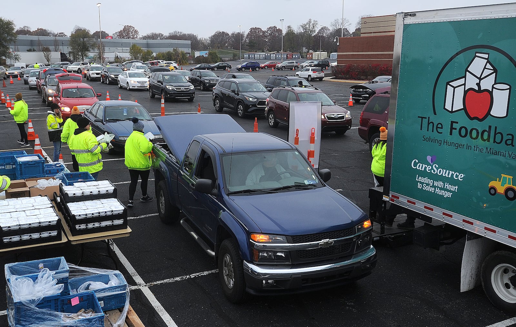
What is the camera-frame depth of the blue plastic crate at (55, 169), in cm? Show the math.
Edge pixels: (44, 170), (65, 167)
Real size across the line of sight ≈ 42.1 cm
Size in the image = √((65 − 44)² + (170 − 167)²) = 21 px
Focal length ≈ 440 px
Distance from the camera = focal length × real size / size in the image = 440 × 42.1 / 21 = 882.1 cm
